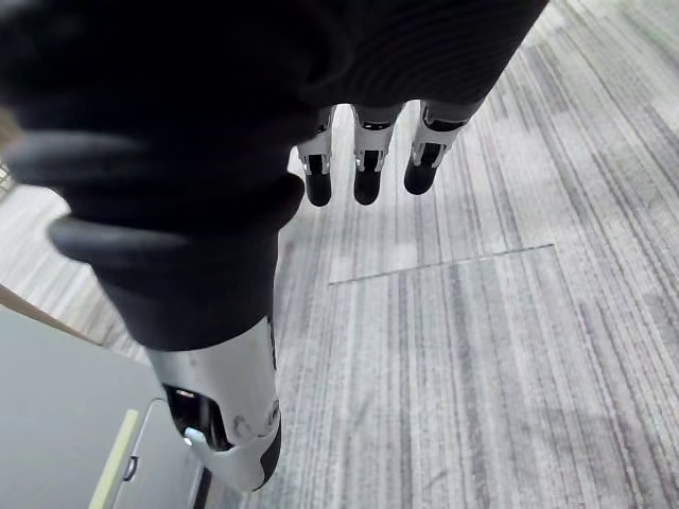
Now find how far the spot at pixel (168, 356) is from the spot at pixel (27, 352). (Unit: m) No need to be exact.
0.37 m
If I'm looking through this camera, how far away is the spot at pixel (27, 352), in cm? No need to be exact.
Roughly 31 cm from the viewpoint.
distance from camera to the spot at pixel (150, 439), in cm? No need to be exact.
Depth: 39 cm.
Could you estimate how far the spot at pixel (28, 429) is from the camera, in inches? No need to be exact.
Close to 12 in.
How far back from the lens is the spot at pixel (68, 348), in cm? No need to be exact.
Around 35 cm.
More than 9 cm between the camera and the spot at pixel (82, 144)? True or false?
false
